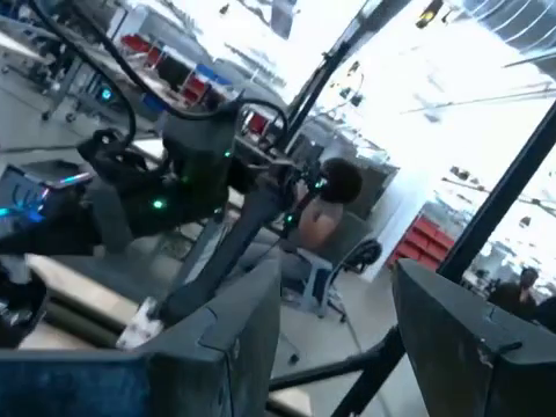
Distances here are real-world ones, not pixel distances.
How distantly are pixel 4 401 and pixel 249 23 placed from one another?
525.3 cm

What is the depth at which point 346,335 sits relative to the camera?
12.240 feet

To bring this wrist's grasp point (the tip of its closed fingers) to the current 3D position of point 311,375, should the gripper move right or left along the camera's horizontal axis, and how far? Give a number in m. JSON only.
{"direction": "right", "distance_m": 0.042}

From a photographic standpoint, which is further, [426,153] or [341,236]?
[426,153]

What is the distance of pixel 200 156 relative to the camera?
0.357 metres

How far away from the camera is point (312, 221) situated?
2.357 metres

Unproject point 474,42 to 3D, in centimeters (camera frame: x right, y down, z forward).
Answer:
(180.7, -153.1, 330.4)

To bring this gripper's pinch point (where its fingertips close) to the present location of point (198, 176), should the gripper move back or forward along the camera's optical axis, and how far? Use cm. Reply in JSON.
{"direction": "forward", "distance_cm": 26.6}

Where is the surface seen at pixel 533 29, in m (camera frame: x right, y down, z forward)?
(1.598, -1.122, 2.210)

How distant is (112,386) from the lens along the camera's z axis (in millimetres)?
37

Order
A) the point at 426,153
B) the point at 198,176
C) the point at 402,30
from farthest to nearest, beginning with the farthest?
the point at 426,153 → the point at 402,30 → the point at 198,176

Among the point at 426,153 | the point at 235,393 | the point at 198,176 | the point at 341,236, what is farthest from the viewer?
the point at 426,153

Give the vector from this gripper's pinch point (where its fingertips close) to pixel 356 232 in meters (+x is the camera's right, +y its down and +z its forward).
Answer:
(0.517, 0.142, 2.417)

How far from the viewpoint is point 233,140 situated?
0.372 m

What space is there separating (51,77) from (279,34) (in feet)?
9.335

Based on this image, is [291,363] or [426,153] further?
[426,153]

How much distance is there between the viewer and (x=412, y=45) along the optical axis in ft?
12.655

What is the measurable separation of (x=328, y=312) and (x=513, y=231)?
7.824 ft

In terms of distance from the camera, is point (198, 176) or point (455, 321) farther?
point (198, 176)

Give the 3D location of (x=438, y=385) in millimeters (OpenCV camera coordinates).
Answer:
(34, 37, 76)

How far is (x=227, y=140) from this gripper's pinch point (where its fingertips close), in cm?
28.1

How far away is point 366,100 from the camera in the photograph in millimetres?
4781

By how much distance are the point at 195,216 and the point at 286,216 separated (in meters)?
0.292

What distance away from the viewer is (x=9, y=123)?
3541 mm

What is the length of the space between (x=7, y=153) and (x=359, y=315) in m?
3.857

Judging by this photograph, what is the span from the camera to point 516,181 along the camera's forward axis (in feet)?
2.097

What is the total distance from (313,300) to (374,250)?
1.851 m
